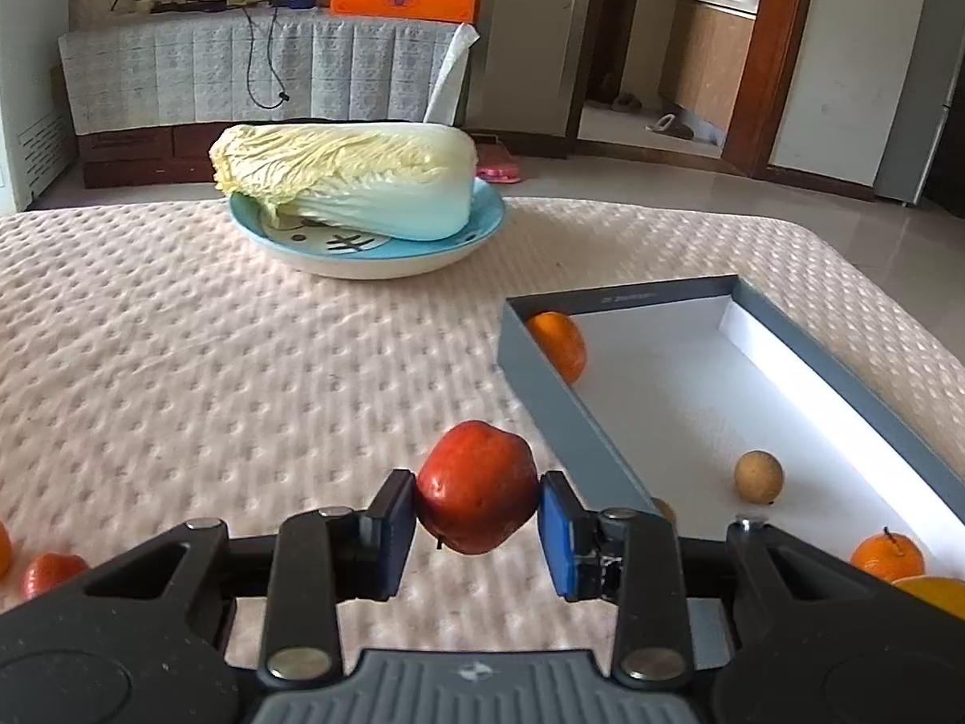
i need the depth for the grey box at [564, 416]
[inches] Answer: 10.2
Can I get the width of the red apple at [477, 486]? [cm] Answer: 3.2
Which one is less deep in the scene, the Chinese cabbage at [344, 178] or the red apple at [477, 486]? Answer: red apple
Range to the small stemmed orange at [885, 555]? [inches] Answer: 7.8
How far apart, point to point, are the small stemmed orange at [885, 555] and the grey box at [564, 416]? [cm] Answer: 15.7
